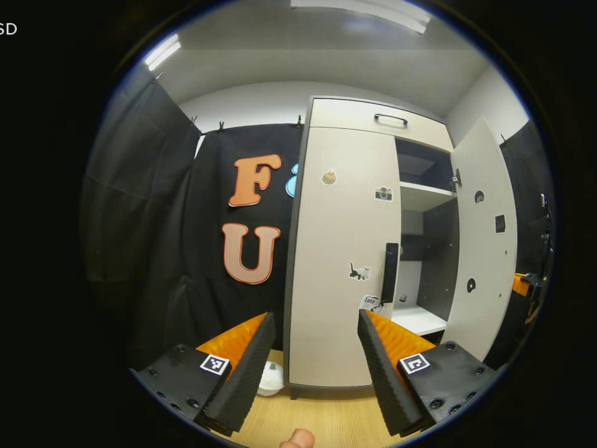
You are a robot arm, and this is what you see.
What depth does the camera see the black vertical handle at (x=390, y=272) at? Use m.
about 0.395 m

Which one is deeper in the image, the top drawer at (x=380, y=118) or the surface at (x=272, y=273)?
the surface at (x=272, y=273)

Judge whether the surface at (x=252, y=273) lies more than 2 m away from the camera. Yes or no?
no

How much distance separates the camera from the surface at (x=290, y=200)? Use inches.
about 40.0 in

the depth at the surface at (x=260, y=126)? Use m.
about 1.156 m

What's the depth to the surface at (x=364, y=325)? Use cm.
about 11.8 cm

